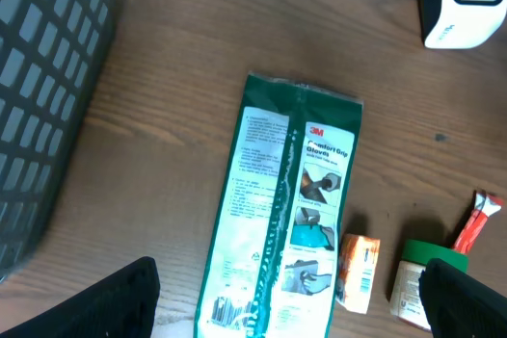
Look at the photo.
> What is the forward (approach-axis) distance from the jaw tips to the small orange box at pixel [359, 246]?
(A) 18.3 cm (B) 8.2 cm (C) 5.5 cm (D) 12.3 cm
A
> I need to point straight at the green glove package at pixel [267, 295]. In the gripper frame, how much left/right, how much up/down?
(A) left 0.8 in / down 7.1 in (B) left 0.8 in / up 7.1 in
A
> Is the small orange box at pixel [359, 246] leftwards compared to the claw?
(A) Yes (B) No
B
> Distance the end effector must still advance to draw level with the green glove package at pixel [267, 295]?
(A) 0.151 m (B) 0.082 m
A
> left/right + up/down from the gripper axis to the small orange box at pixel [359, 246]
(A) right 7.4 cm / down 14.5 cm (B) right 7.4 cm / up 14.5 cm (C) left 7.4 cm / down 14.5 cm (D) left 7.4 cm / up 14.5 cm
A
